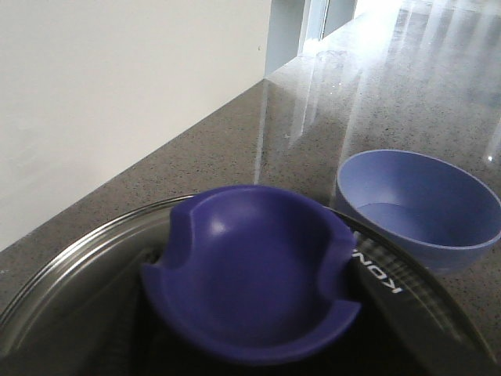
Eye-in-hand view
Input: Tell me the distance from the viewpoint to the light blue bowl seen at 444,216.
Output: About 411mm.
